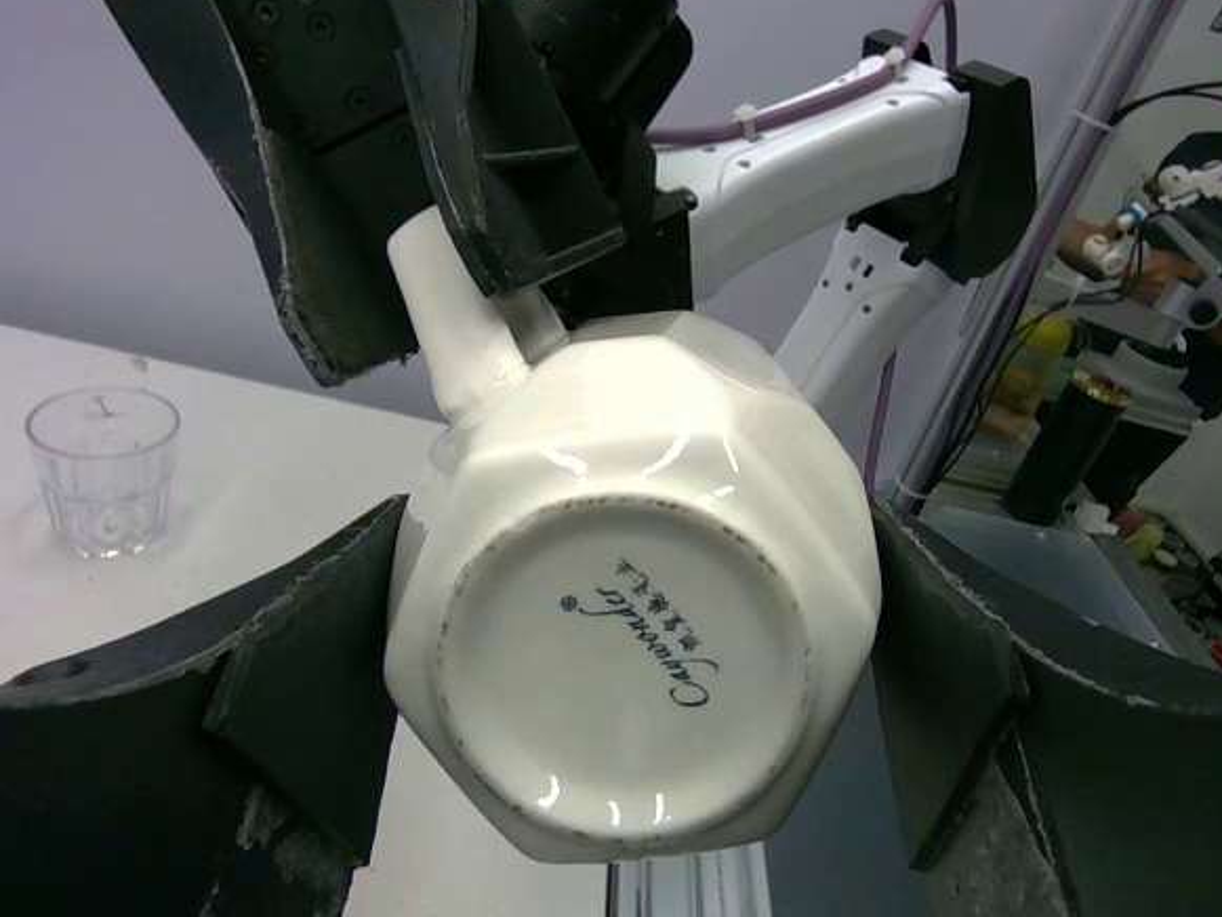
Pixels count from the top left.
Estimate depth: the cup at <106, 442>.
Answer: 56 centimeters
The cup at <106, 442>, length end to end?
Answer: 12 centimeters
